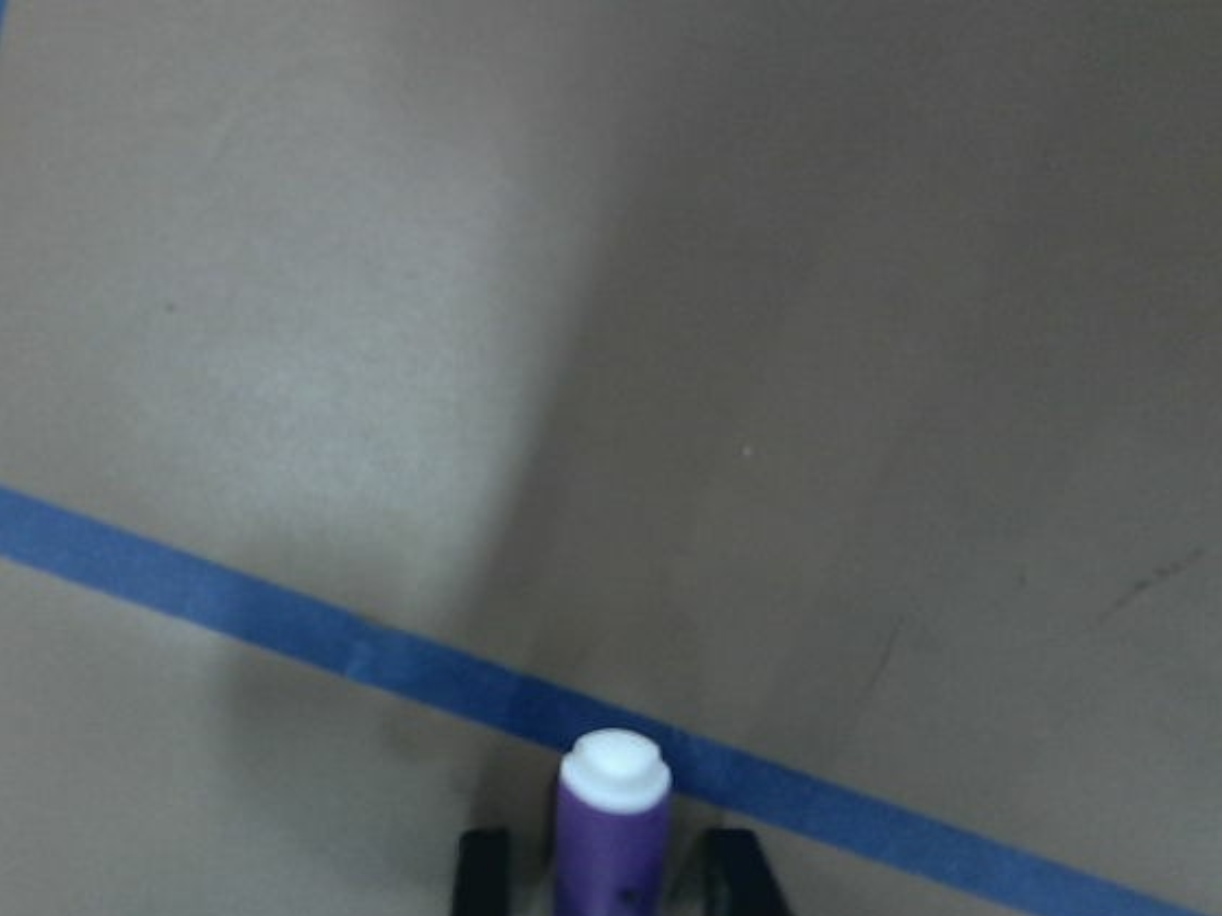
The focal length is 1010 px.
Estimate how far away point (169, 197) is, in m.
0.127
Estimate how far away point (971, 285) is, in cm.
13.1
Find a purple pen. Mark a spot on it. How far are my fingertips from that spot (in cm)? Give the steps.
Where the fingertips would meet: at (607, 892), depth ≈ 16.0 cm
Purple pen: at (617, 781), depth ≈ 14.1 cm
Forward = object depth - fingertip depth = 14.1 - 16.0 = -1.9 cm
Right of the fingertips ≈ 0.0 cm
Down from the fingertips ≈ -2.2 cm
Total distance = √(forward² + right² + down²) = √((-1.9)² + 0.0² + (-2.2)²) = 2.9 cm
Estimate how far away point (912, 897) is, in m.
0.159
